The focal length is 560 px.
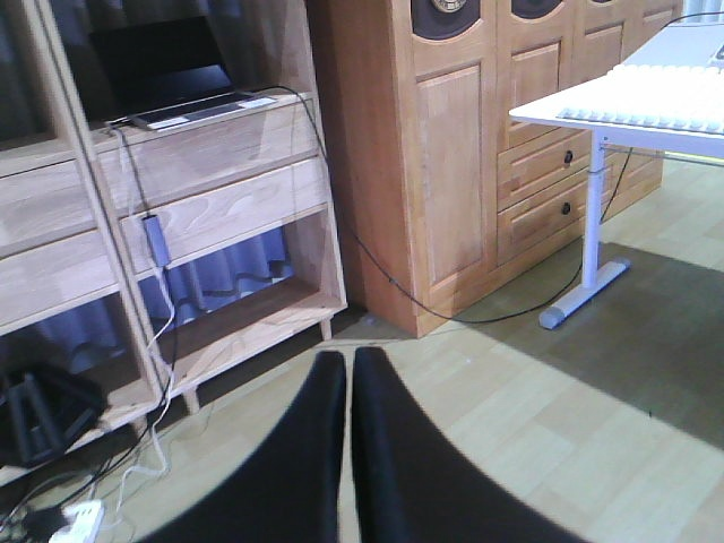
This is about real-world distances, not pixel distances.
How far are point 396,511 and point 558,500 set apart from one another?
1.250 metres

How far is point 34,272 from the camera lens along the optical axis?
1172 millimetres

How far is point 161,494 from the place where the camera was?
4.298ft

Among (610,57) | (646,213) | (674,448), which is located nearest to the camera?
(674,448)

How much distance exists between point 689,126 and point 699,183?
1595 mm

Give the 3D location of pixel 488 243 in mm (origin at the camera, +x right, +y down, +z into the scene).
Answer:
(454, -17, 1825)

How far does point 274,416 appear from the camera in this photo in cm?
149.3

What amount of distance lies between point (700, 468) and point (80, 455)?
143.4cm

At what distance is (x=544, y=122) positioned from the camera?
1413 mm

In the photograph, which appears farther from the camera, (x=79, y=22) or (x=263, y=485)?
(x=79, y=22)

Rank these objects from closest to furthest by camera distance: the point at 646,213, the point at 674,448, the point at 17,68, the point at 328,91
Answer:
1. the point at 674,448
2. the point at 17,68
3. the point at 328,91
4. the point at 646,213

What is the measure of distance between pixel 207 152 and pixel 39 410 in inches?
27.54

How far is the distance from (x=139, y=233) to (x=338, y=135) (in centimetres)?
65.2

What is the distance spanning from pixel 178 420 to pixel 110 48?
3.178 feet

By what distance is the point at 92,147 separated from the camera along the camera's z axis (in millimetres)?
1175

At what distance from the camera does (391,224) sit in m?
1.617

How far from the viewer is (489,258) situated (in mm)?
1851

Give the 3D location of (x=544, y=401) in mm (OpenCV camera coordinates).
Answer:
(497, 385, 1430)

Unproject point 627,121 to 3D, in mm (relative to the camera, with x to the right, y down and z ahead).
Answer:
(625, -287, 1267)

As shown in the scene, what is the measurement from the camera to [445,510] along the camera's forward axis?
6.4cm

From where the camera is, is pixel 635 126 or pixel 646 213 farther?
pixel 646 213

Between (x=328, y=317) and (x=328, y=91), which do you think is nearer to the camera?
(x=328, y=91)

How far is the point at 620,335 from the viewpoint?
1.630 metres
